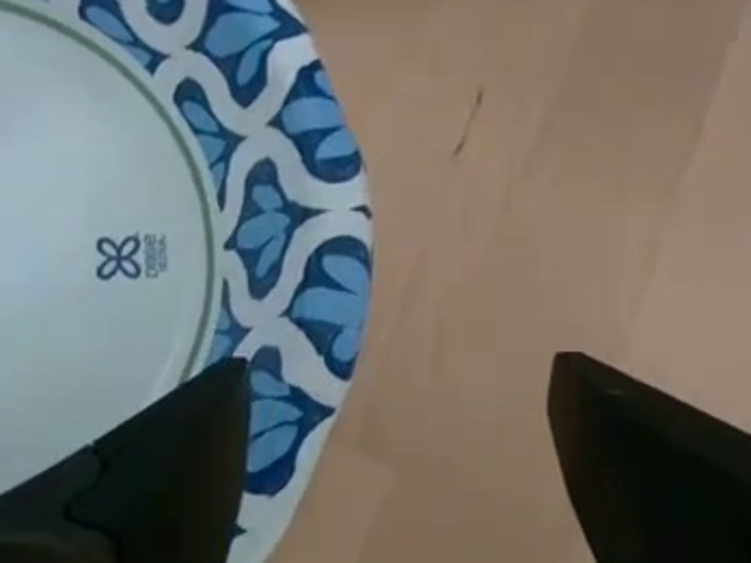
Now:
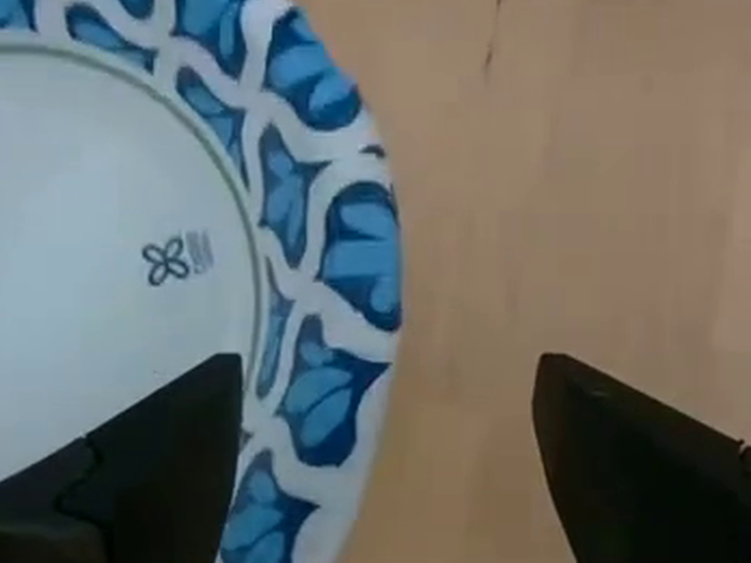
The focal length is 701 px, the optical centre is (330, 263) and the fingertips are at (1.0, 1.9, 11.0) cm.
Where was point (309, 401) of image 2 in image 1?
[255, 429]
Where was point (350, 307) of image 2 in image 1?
[314, 349]
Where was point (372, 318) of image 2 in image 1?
[330, 363]
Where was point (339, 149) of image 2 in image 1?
[334, 202]
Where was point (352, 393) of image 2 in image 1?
[298, 430]
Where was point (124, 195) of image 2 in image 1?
[90, 185]
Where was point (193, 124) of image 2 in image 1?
[179, 132]
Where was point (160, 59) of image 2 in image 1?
[167, 64]
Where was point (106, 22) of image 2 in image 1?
[122, 15]
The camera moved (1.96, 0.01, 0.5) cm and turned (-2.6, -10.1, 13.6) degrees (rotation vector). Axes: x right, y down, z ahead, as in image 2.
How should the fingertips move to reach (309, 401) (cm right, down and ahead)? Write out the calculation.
In image 1: (255, 429)
Lens distortion: small
Without the rotation = (255, 429) rotated by (2.6, 10.1, -13.6) degrees = (415, 394)
Shift in x = 415 - 309 = 106 px
Pixels from centre = 415 - 330 = 85 px
Depth = (focal length * move right - pixels from centre * move ahead) / shift = (701 * 1.96 - 85 * 0.5) / 106 = (1373.96 - 42.5) / 106 = 1331.46 / 106 = 12.6 cm
Right of the camera = (x - centre x) * depth / focal length = (309 - 330) * 12.6 / 701 = -0.4 cm
Down from the camera = (y - centre y) * depth / focal length = (401 - 263) * 12.6 / 701 = 2.5 cm
From the fingertips = (right, down, depth) - fingertips = (-0.4, 2.5, 12.6) - (1.0, 1.9, 11.0) = (-1.4, 0.6, 1.6) cm
Between the fingers? maybe
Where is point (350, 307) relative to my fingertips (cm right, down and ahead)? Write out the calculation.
In image 1: (314, 349)
Lens distortion: small
Without the rotation = (314, 349) rotated by (2.6, 10.1, -13.6) degrees = (454, 305)
Shift in x = 454 - 350 = 104 px
Pixels from centre = 454 - 330 = 124 px
Depth = (focal length * move right - pixels from centre * move ahead) / shift = (701 * 1.96 - 124 * 0.5) / 104 = (1373.96 - 62) / 104 = 1311.96 / 104 = 12.6 cm
Right of the camera = (x - centre x) * depth / focal length = (350 - 330) * 12.6 / 701 = 0.4 cm
Down from the camera = (y - centre y) * depth / focal length = (307 - 263) * 12.6 / 701 = 0.8 cm
From the fingertips = (right, down, depth) - fingertips = (0.4, 0.8, 12.6) - (1.0, 1.9, 11.0) = (-0.6, -1.1, 1.6) cm
Between the fingers? no
